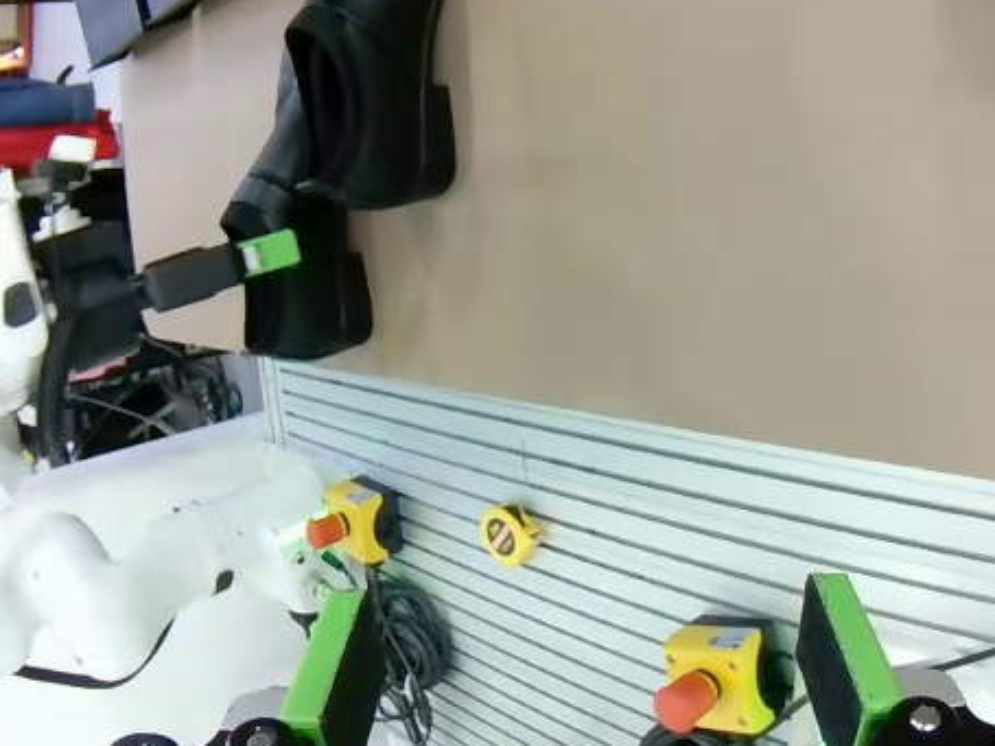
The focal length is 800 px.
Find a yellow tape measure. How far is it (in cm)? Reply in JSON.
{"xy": [506, 530], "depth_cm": 75.2}
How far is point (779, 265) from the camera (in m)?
0.384
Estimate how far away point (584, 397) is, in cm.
48.8
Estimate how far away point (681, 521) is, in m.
0.636
